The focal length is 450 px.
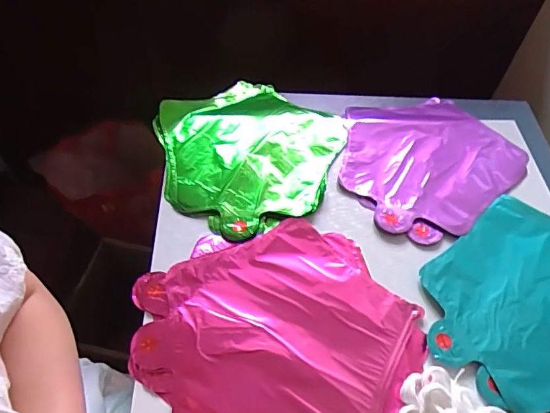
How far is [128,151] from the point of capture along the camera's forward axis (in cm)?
112.6

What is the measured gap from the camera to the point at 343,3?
984 millimetres

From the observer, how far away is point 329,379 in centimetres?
41.4

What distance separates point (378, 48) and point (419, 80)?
0.515 feet

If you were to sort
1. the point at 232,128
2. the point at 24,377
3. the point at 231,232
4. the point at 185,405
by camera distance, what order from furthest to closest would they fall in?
the point at 232,128
the point at 231,232
the point at 185,405
the point at 24,377

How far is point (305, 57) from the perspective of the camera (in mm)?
1183

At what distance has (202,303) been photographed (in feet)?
1.471

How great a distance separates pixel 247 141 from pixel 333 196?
0.137m

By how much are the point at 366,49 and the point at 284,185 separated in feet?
2.366

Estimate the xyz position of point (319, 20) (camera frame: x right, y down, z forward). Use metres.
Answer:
(0.104, -0.434, 1.047)

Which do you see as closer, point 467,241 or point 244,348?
point 244,348

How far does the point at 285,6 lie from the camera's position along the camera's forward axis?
1008mm

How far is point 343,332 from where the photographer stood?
442 mm

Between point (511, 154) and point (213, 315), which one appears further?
point (511, 154)

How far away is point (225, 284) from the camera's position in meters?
0.464

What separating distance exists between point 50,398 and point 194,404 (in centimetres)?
11.7

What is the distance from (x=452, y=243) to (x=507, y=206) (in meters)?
0.104

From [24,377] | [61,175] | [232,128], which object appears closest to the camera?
[24,377]

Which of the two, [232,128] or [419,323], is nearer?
[419,323]

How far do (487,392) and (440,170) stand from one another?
0.892ft

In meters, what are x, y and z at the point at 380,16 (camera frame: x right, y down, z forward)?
(0.240, -0.432, 1.017)

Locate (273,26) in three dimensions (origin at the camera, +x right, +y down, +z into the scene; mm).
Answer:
(-4, -436, 1087)

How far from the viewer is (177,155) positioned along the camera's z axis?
1.859 feet
